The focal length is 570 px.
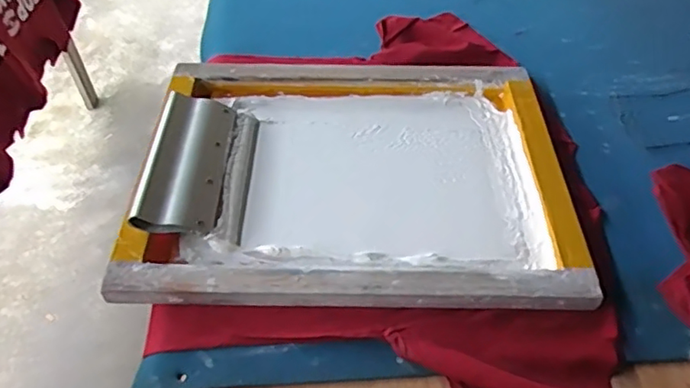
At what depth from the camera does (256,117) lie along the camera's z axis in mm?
950

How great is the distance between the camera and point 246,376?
0.652m

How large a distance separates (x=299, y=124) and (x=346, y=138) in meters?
0.088

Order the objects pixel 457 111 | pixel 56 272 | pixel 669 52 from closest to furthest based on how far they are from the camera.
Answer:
pixel 457 111, pixel 669 52, pixel 56 272

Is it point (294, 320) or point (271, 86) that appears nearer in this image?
point (294, 320)

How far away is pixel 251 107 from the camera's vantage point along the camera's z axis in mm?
963

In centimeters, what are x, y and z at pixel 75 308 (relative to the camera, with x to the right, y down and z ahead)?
(-81.1, 34.6, 170.8)

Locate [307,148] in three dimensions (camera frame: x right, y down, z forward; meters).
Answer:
(-0.061, -0.073, 0.915)

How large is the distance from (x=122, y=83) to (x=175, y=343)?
2032 mm

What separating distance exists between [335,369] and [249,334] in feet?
0.371

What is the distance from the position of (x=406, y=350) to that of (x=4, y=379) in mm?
1394

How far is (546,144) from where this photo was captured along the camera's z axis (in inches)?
34.74

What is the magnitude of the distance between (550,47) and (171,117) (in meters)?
0.724

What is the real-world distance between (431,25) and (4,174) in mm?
1148

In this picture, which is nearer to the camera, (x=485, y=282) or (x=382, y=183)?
(x=485, y=282)

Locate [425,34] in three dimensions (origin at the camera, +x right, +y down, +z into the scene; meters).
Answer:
(0.155, -0.306, 1.089)

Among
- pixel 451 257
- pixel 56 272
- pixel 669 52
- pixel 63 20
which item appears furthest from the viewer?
pixel 63 20

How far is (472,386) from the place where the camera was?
25.53 inches

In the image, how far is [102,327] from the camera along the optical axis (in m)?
1.691

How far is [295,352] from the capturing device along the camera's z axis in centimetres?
66.6

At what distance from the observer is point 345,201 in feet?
2.802

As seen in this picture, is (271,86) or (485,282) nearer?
(485,282)

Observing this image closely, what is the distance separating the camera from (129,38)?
8.793 ft
